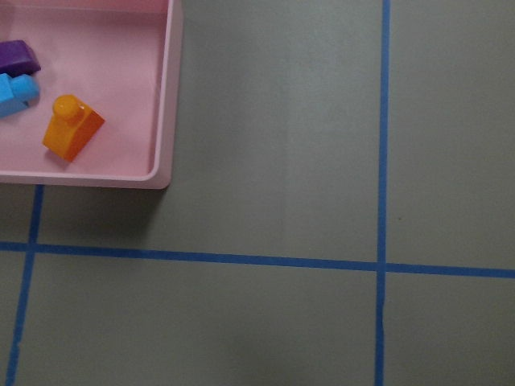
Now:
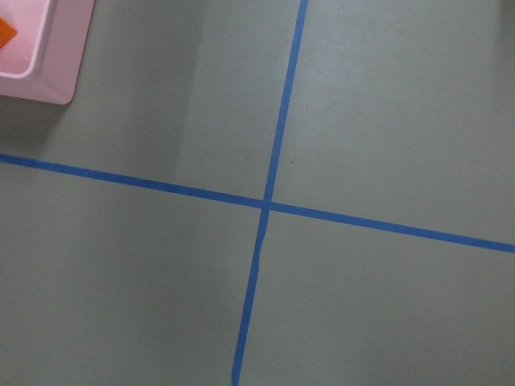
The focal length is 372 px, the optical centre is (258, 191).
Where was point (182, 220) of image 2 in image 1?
[299, 294]
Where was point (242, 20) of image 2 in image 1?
[327, 80]
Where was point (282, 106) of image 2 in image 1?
[381, 162]
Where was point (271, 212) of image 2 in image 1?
[387, 273]
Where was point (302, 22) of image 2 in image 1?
[386, 74]
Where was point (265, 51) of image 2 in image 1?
[354, 108]
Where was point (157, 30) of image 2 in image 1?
[244, 101]
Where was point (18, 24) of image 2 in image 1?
[102, 111]
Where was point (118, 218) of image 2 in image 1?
[234, 300]
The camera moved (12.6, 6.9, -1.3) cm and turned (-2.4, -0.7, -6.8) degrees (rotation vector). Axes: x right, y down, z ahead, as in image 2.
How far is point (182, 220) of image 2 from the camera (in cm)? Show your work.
Same point in image 1: (299, 294)
Lens distortion: small
Corrected for the turn = (299, 294) rotated by (2.4, 0.7, 6.8) degrees = (292, 282)
Shift in x = 292 − 182 = 110 px
Pixels from centre = 292 − 258 = 34 px
Depth = (focal length × move right − pixels from centre × move ahead) ÷ shift = (372 × 12.6 − 34 × (-1.3)) ÷ 110 = (4687.2 − (-44.2)) ÷ 110 = 4731.4 ÷ 110 = 43.0 cm
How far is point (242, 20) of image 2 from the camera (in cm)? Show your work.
Same point in image 1: (327, 80)
Lens distortion: small
Corrected for the turn = (327, 80) rotated by (2.4, 0.7, 6.8) degrees = (346, 72)
Shift in x = 346 − 242 = 104 px
Pixels from centre = 346 − 258 = 88 px
Depth = (focal length × move right − pixels from centre × move ahead) ÷ shift = (372 × 12.6 − 88 × (-1.3)) ÷ 104 = (4687.2 − (-114.4)) ÷ 104 = 4801.6 ÷ 104 = 46.2 cm
